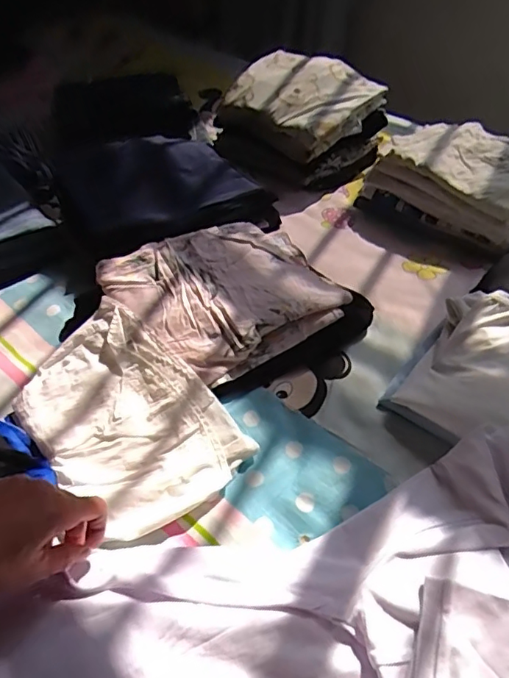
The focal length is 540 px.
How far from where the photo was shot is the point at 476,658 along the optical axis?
49.4cm

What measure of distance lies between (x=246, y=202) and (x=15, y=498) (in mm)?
701

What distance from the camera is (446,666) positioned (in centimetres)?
48.6

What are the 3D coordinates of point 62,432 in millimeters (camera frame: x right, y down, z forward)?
(-239, 115, 656)

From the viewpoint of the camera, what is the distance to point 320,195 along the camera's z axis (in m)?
1.104

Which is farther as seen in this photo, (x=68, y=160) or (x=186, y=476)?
(x=68, y=160)

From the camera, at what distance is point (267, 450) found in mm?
670

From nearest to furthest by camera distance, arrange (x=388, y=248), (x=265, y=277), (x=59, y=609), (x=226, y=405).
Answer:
(x=59, y=609)
(x=226, y=405)
(x=265, y=277)
(x=388, y=248)

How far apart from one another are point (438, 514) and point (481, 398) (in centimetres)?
15.3

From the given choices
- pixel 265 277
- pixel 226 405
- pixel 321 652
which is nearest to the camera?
pixel 321 652

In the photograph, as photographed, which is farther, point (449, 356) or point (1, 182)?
point (1, 182)

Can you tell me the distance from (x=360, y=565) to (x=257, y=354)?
11.64 inches

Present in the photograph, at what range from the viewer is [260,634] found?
0.465 m

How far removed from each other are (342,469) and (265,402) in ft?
0.446

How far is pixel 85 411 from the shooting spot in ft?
2.240

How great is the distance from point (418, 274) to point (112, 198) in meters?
0.575

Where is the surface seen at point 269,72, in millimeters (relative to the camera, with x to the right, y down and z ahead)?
(31, -557, 1132)

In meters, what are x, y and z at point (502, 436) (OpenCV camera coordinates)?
(0.277, 0.109, 0.607)

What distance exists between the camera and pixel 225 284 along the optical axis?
2.553ft

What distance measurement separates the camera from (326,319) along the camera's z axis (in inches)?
30.39

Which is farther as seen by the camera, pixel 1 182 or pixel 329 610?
pixel 1 182

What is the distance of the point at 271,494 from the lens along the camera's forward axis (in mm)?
626
